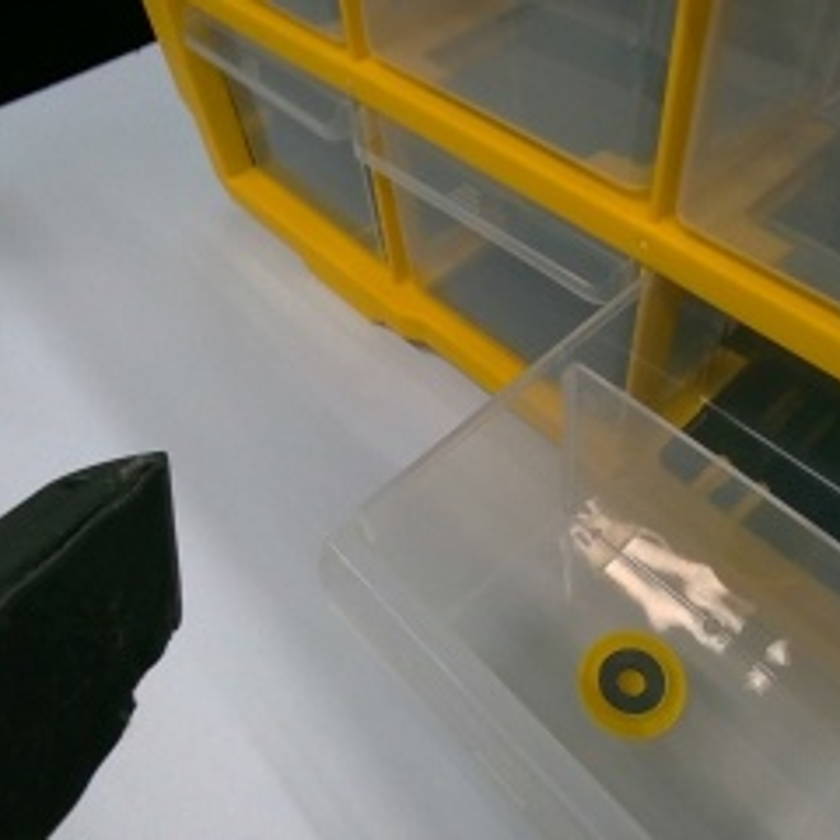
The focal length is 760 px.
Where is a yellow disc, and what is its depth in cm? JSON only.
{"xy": [635, 684], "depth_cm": 21.9}
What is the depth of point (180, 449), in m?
0.305
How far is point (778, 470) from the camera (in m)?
0.252
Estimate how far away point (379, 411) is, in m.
0.310
